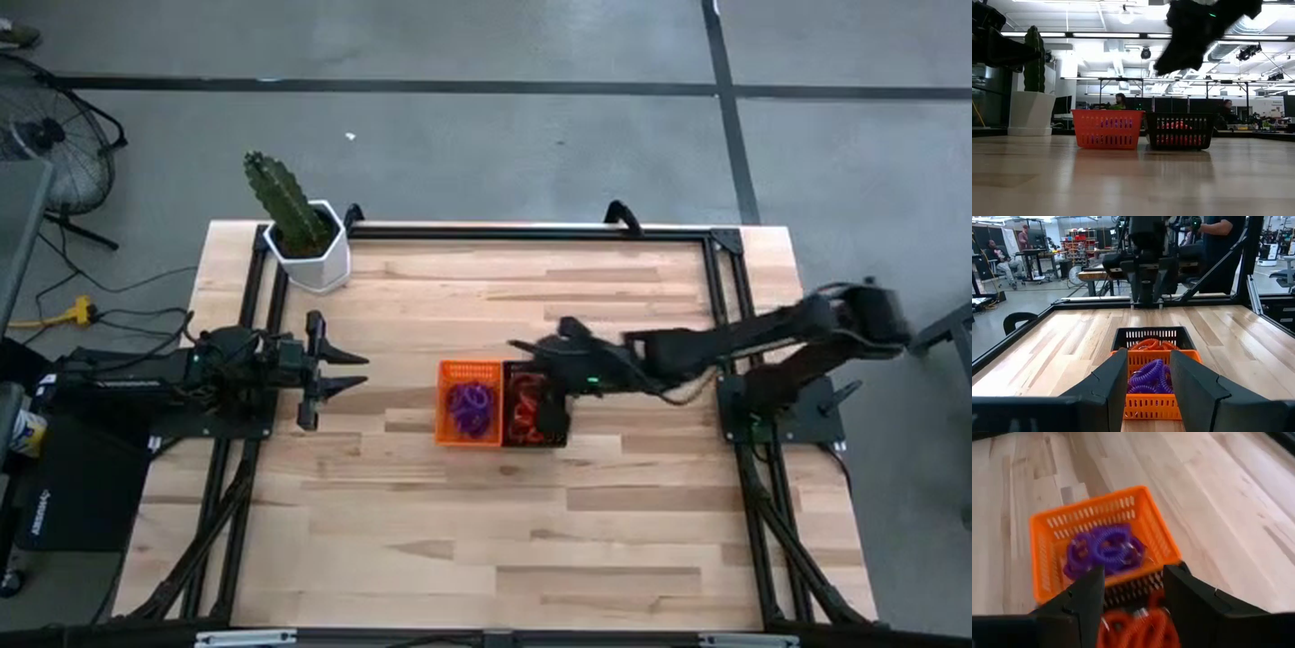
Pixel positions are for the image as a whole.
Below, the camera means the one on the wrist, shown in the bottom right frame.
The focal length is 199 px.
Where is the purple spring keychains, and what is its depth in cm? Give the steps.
Location: (1102, 550)
Edge pixels: (1067, 555), (1144, 545)
Apparent size = sqrt((1144 - 1067)^2 + (555 - 545)^2) = 78 px
Real size ≈ 9.9 cm
Distance from the camera = focal length * real size / apparent size = 199 * 9.9 / 78 = 25.3 cm
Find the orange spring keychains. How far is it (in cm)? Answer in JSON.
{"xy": [1134, 626], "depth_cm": 19.5}
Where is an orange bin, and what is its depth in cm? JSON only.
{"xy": [1044, 568], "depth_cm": 23.2}
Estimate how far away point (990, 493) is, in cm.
35.8
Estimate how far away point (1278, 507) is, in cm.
29.4
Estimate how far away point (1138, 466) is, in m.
0.36
